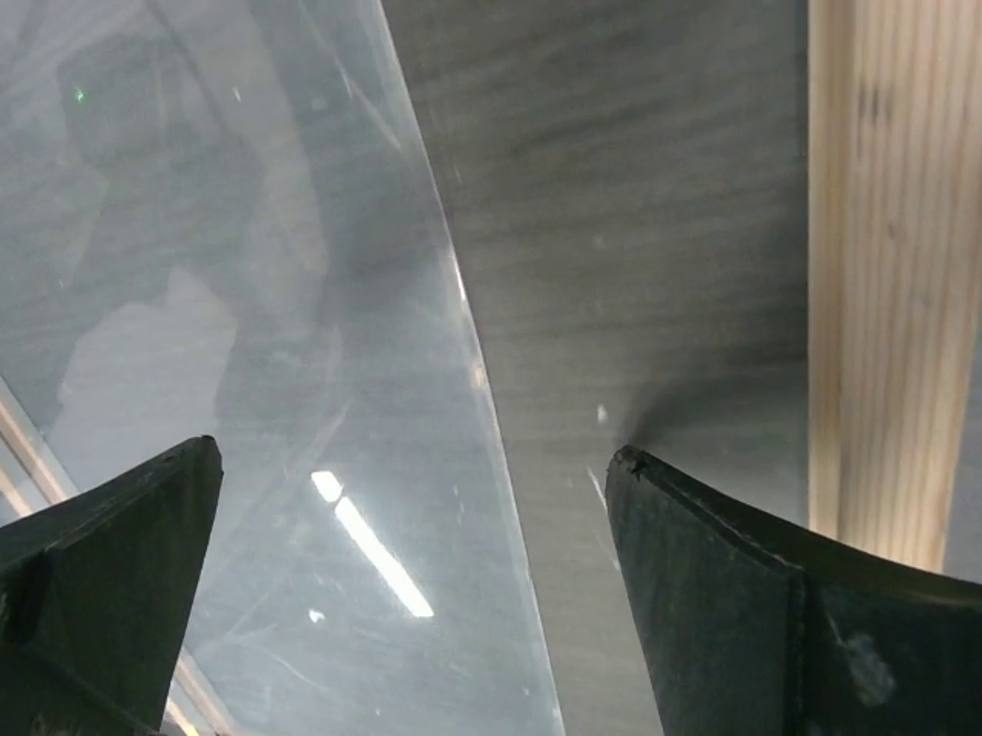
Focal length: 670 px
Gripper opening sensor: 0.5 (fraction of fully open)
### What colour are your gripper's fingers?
Very dark, nearly black

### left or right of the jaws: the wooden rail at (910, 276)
Right.

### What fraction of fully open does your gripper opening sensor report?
0.5 of fully open

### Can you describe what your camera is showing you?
Two dark gripper fingers reach over a grey, streaked surface, with a scratched, reflective clear sheet on the left and a strip of pale wood on the right.

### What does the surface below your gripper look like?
It is a dark grey, streaky surface, partly covered by a clear, shiny sheet.

